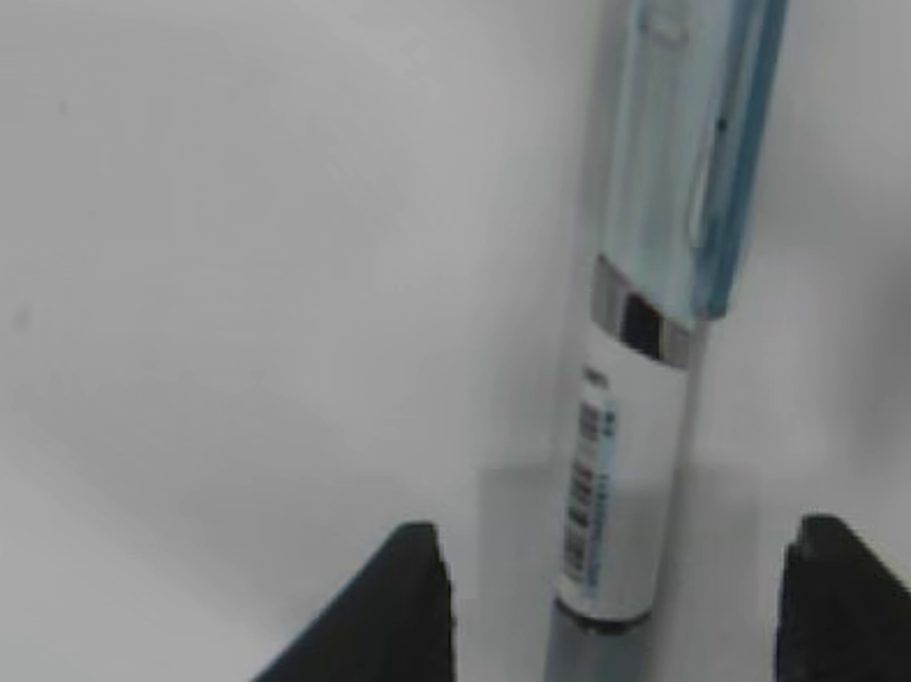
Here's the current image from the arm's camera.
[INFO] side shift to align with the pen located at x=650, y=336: 0.5 cm to the right
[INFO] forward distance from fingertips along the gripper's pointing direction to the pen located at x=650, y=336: 0.9 cm
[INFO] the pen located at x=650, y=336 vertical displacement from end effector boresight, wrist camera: 2.2 cm up
